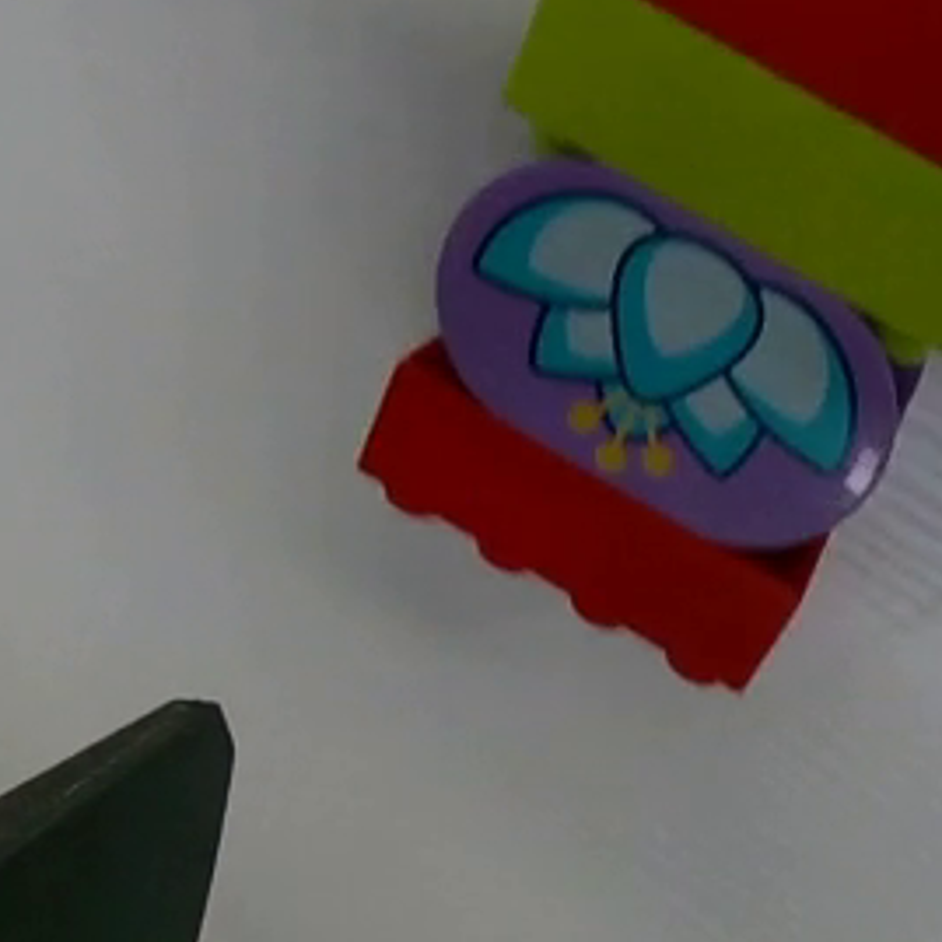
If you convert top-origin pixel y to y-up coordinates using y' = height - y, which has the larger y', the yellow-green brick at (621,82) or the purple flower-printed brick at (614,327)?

the yellow-green brick

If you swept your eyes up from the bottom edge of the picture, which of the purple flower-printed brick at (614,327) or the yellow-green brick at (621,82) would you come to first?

the purple flower-printed brick

